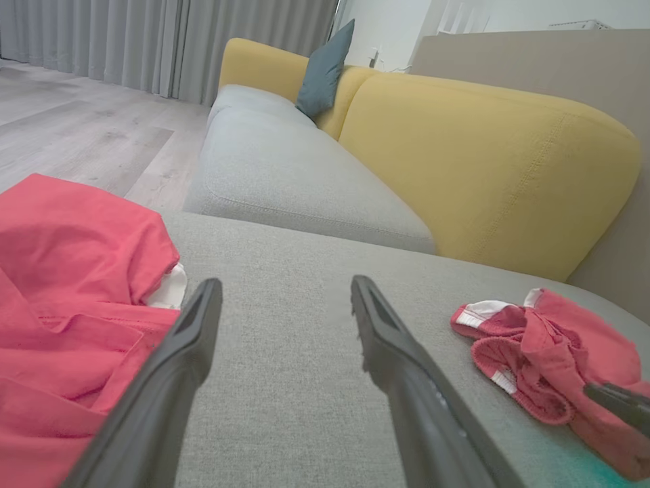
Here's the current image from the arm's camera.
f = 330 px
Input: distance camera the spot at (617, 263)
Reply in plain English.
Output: Relative to the camera, the spot at (617, 263) sits at a depth of 79.8cm.
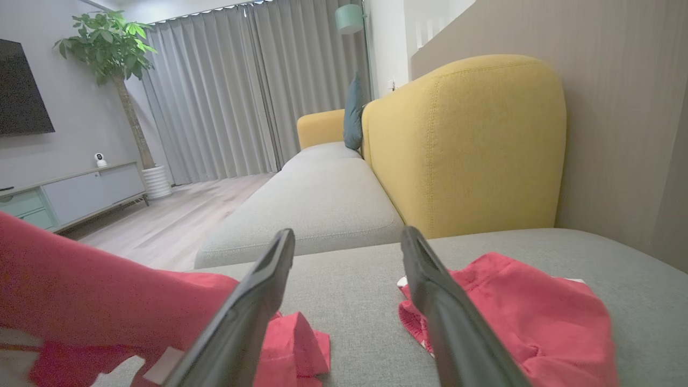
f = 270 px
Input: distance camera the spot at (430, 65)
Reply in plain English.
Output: Relative to the camera, the spot at (430, 65) sits at a depth of 134.0cm.
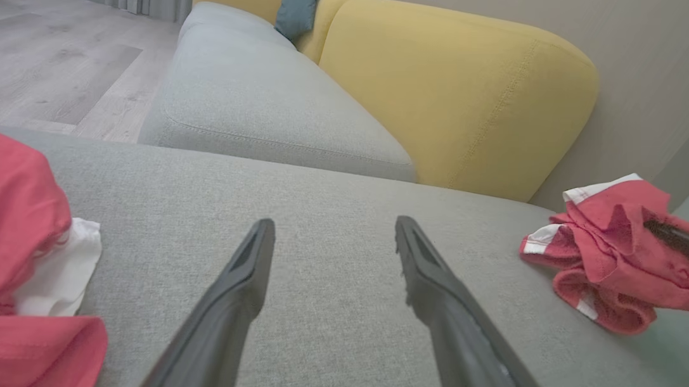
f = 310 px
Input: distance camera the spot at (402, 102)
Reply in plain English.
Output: Relative to the camera, the spot at (402, 102) sits at a depth of 88.2cm.
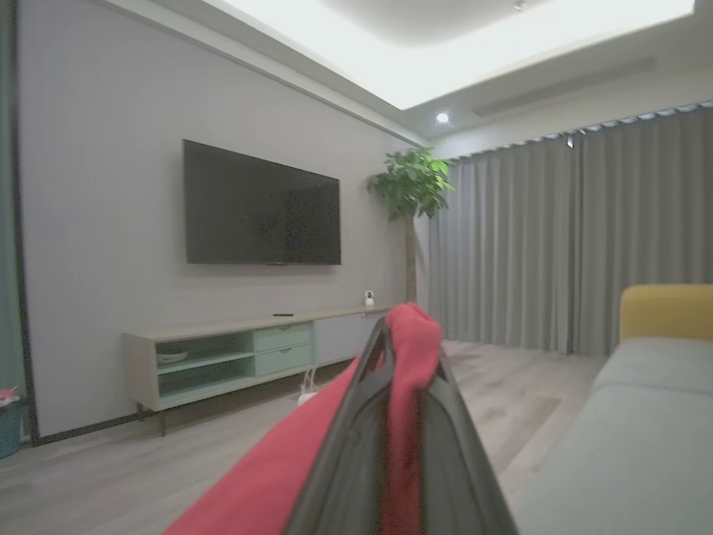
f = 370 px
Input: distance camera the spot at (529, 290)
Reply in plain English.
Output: Relative to the camera, the spot at (529, 290) sits at a depth of 357.6cm.
